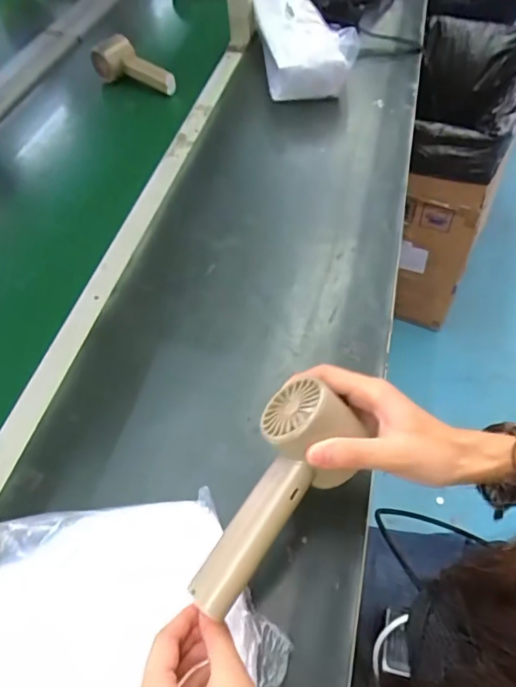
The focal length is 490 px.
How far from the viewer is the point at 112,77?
0.784 meters

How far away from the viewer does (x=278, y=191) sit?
63.5 centimetres

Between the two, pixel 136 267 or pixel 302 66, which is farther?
pixel 302 66

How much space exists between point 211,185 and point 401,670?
55.7cm

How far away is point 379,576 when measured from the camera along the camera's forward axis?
1.611 ft

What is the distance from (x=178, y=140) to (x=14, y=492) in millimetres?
515

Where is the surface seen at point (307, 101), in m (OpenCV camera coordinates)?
(0.076, -0.376, 0.758)

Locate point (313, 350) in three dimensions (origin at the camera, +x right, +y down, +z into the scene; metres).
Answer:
(0.056, 0.007, 0.494)

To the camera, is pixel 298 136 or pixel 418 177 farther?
pixel 418 177

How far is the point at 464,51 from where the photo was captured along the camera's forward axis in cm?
120.2

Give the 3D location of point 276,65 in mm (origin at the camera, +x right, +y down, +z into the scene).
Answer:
(27, -405, 710)

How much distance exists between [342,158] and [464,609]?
0.567 meters

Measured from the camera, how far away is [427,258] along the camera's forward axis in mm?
1216

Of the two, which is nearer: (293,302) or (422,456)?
(422,456)

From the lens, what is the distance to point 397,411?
328 millimetres

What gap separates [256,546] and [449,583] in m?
0.159

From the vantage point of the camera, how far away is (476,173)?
3.244 feet

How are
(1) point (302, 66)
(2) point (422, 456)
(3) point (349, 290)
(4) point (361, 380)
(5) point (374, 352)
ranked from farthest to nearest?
1. (1) point (302, 66)
2. (3) point (349, 290)
3. (5) point (374, 352)
4. (4) point (361, 380)
5. (2) point (422, 456)

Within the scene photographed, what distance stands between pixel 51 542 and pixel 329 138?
626 mm

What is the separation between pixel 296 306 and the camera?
0.529m

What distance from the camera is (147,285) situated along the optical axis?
54.2cm

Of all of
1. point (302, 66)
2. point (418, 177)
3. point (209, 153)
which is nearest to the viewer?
point (209, 153)

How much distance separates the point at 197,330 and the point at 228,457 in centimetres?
14.6
